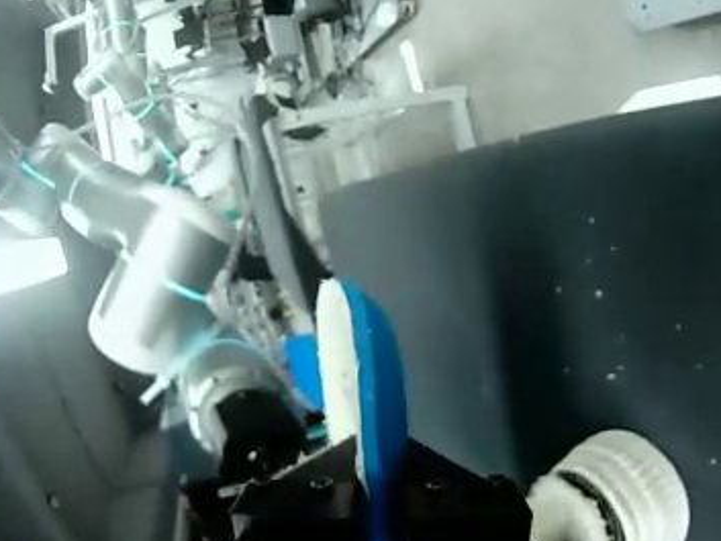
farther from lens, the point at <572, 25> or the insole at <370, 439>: point at <572, 25>
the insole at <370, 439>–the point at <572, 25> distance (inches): 44.5
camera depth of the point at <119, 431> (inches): 168.9
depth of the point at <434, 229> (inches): 12.7
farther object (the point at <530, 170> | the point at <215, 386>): point at <215, 386>
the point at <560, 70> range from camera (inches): 37.8
